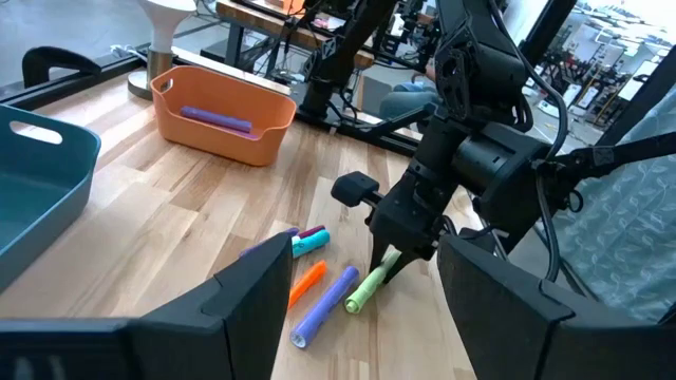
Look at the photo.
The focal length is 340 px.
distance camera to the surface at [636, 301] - 202.3 centimetres
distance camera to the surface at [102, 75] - 59.9 centimetres
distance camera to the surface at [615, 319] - 6.1 centimetres
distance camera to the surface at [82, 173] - 36.2 centimetres
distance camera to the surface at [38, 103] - 48.1 centimetres
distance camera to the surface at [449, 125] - 33.6 centimetres
